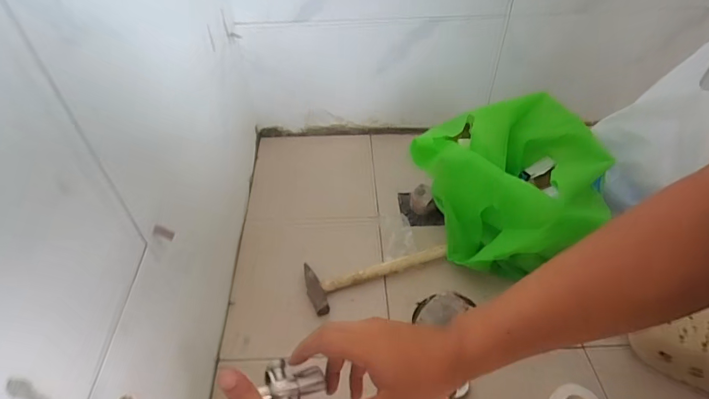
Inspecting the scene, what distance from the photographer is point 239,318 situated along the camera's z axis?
66.0cm

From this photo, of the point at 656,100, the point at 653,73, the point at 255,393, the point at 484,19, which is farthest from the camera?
the point at 653,73

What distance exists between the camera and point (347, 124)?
1.04 metres

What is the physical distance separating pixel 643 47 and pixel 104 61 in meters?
1.21

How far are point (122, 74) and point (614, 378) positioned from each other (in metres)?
1.10

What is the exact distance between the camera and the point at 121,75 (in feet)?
3.03

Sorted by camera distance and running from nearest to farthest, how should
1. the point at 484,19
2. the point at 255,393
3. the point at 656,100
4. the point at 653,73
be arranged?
1. the point at 255,393
2. the point at 656,100
3. the point at 484,19
4. the point at 653,73

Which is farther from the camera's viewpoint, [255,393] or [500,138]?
[500,138]

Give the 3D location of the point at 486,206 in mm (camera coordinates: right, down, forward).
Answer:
(207, 10, 630)

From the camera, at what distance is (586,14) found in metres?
0.83

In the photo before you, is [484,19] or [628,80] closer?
[484,19]

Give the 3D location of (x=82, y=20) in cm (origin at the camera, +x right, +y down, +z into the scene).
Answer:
(-57.6, -37.9, 85.0)

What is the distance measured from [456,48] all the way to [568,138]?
361mm

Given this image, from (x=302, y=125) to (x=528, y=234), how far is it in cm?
64.7

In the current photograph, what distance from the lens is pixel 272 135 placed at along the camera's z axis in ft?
3.47

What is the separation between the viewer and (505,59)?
91.0cm

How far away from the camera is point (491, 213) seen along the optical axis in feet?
2.07

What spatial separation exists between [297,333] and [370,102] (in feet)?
1.95

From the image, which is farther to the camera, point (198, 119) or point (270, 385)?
point (198, 119)

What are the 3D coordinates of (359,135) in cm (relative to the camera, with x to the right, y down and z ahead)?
(1.4, -17.0, 105.8)

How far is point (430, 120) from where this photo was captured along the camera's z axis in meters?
1.04

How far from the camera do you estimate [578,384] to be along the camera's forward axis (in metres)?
0.56

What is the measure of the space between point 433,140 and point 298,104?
1.394 ft
